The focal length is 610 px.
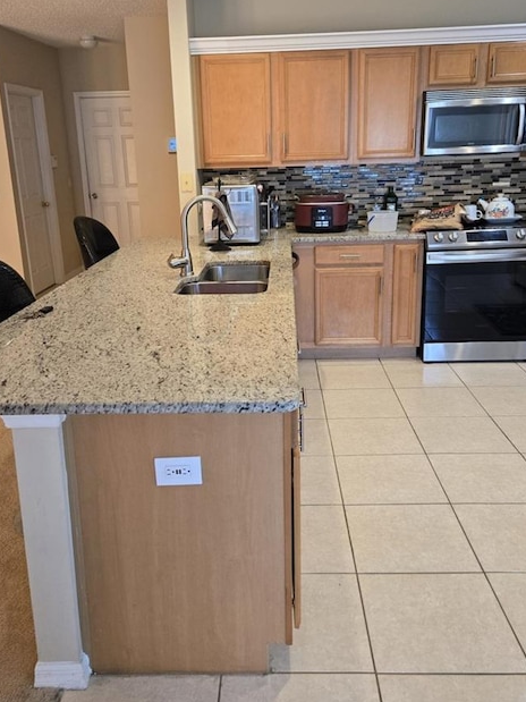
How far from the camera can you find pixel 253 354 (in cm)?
164

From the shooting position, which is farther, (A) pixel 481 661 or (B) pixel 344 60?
(B) pixel 344 60

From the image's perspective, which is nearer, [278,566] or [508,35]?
[278,566]

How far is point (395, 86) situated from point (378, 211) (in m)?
0.81

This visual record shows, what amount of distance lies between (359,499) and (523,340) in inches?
82.6

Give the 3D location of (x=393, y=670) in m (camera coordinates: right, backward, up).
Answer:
(0.36, -1.71, -0.88)

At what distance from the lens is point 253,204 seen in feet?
11.4

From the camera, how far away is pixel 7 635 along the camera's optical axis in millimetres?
1880

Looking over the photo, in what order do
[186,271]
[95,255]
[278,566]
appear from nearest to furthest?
1. [278,566]
2. [186,271]
3. [95,255]

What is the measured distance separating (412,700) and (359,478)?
1119 mm

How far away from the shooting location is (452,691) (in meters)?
1.64

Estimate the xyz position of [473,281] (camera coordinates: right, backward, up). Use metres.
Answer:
(1.36, -3.89, 0.45)

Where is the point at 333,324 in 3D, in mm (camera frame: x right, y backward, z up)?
(479, -4091, 179)

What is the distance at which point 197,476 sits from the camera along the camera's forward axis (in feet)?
5.06

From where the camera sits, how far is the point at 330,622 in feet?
6.20

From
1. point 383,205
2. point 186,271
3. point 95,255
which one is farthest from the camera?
point 383,205

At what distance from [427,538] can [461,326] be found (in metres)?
2.05

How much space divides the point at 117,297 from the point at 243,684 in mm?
1398

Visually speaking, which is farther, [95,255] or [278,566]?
[95,255]

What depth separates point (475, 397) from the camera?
349 centimetres

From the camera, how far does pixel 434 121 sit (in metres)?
3.92

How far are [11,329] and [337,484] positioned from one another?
1474mm

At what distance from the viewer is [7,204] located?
562 centimetres
